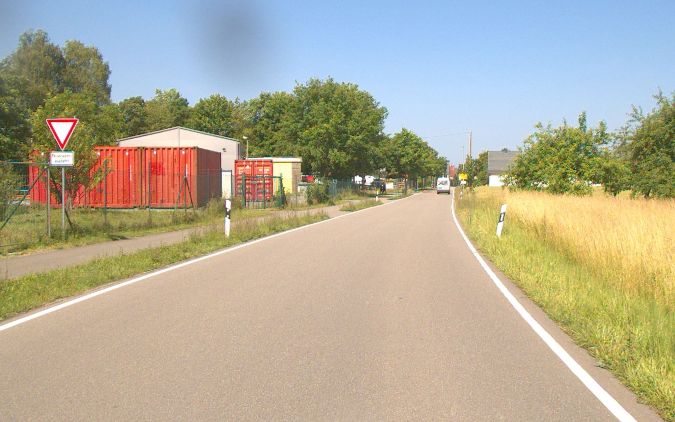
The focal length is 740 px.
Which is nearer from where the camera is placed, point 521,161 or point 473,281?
point 473,281

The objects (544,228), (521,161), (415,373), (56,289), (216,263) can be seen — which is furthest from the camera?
(521,161)

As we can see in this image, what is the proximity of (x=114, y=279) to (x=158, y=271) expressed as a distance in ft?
4.36

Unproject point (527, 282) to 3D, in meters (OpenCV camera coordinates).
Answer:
(2.88, 1.03, 11.09)

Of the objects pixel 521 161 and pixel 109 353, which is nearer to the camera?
pixel 109 353

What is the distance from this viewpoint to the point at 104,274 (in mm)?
11916

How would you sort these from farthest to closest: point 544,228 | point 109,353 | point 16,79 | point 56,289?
point 16,79 → point 544,228 → point 56,289 → point 109,353

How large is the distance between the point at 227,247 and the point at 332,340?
1095 centimetres

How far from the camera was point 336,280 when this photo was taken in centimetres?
1173

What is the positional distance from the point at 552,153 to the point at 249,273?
106 feet

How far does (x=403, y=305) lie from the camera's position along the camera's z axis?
9299 mm

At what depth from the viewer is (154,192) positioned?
32.9 metres

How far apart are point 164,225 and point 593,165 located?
25520 millimetres

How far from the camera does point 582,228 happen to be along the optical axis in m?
16.1

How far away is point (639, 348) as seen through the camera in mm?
6413

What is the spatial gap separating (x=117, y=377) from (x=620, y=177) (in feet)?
127

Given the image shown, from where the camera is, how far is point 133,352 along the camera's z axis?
682cm

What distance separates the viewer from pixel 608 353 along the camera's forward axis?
6556mm

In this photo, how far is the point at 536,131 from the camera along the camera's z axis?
43.0 meters

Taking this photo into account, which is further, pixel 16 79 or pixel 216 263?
pixel 16 79

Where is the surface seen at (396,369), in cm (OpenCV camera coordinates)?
(49, 125, 609)

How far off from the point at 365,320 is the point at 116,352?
2.75 metres

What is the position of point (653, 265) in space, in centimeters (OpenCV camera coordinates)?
(470, 78, 1081)
